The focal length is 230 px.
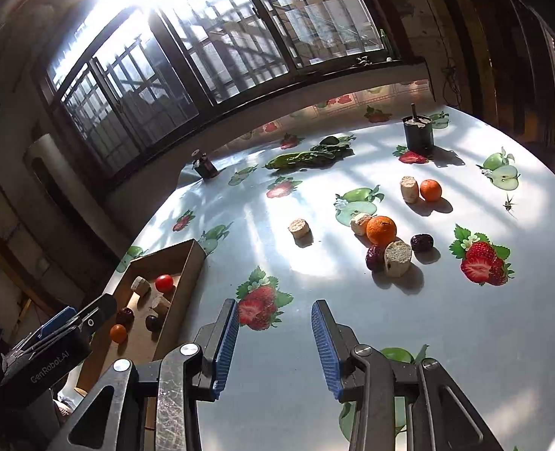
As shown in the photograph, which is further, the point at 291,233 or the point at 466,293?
the point at 291,233

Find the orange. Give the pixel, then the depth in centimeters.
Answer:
(381, 230), 23.6 centimeters

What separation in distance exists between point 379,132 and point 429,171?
224mm

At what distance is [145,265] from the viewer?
0.421 meters

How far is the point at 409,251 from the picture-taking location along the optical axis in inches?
8.19

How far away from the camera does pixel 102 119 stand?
4.555ft

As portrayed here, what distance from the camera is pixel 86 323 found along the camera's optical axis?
0.106 m

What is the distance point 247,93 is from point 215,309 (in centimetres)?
138.4

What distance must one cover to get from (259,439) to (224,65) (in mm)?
1636

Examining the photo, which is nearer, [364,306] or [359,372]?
[359,372]

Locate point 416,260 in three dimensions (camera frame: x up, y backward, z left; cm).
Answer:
(-3.5, -21.7, -15.1)

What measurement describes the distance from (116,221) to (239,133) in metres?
1.488

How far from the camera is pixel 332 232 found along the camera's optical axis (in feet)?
0.998

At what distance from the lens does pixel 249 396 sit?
0.175 m

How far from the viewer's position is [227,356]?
3.21 inches

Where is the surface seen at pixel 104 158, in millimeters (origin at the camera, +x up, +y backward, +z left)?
(680, -1698, 1646)

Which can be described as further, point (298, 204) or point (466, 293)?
point (298, 204)

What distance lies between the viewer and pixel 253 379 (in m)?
0.189
